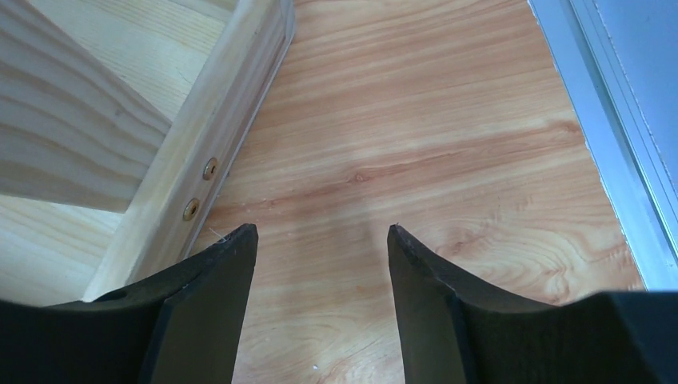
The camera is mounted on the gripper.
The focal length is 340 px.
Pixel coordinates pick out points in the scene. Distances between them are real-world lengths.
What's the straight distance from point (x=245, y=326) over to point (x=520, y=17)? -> 10.6 in
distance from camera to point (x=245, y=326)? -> 7.6 in
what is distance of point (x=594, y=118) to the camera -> 8.8 in
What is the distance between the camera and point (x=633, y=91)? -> 8.9 in
